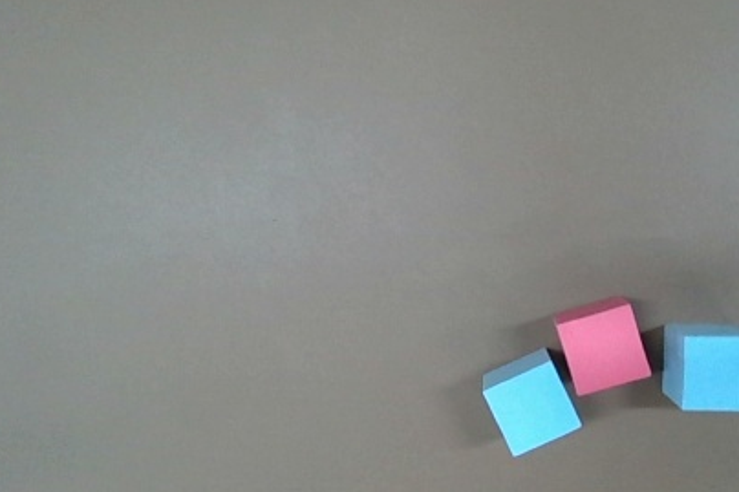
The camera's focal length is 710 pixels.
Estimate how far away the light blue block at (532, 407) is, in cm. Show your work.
Actual size ≈ 7.1 cm
Opposite edges: (510, 362), (548, 441)
Size in pixels = √((548 − 510)² + (441 − 362)²) = 88 px
Distance from the camera = focal length × actual size ÷ size in pixels = 710 × 7.1 ÷ 88 = 57.3 cm
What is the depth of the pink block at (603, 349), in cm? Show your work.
Actual size ≈ 6.6 cm
Opposite edges: (590, 303), (614, 384)
Size in pixels = √((614 − 590)² + (384 − 303)²) = 84 px
Distance from the camera = focal length × actual size ÷ size in pixels = 710 × 6.6 ÷ 84 = 55.8 cm
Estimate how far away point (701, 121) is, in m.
0.597
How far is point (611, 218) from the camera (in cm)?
60.7
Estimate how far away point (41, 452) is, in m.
0.647
